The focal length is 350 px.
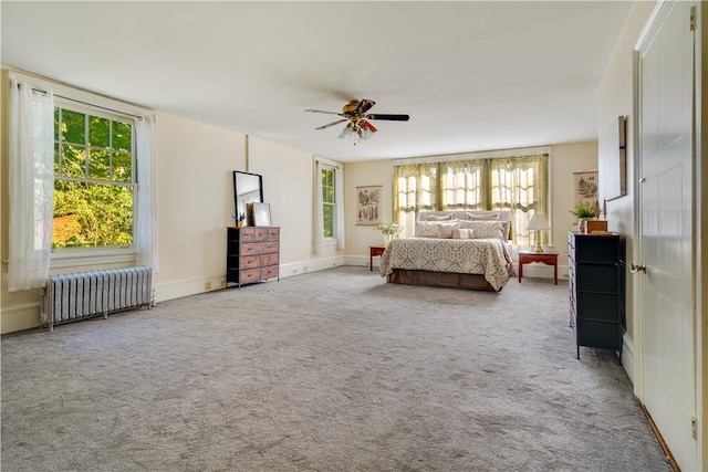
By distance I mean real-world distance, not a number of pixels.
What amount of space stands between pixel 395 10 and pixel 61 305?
420 cm

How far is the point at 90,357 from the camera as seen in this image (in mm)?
2764

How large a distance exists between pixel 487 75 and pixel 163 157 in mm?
4250

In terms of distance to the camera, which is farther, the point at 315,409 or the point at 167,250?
the point at 167,250

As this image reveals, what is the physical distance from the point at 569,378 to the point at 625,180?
1.47 metres

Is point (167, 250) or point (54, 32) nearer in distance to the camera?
point (54, 32)

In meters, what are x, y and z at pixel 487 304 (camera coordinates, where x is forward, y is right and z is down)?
(4.52, 1.74, 0.90)

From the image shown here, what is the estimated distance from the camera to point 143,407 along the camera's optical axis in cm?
199

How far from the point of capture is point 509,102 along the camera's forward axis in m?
4.38

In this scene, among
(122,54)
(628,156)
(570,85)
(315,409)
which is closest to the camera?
(315,409)

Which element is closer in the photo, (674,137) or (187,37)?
(674,137)

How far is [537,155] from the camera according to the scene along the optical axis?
6.89 meters

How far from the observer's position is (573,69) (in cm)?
344

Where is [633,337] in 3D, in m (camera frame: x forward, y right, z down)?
(2.23, 1.80, 0.66)

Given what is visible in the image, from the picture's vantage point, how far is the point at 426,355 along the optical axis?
2770 millimetres

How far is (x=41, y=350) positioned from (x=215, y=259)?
2.77m

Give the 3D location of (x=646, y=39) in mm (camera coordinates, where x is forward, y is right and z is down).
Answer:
(1925, 1627, -1095)

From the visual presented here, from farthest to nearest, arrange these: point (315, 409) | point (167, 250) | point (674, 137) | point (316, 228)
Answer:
1. point (316, 228)
2. point (167, 250)
3. point (315, 409)
4. point (674, 137)

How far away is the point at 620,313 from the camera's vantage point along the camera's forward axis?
100 inches

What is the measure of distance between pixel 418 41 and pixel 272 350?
2858 mm

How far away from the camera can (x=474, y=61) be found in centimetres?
325

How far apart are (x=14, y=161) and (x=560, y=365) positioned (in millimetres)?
5159

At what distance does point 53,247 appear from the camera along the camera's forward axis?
383cm
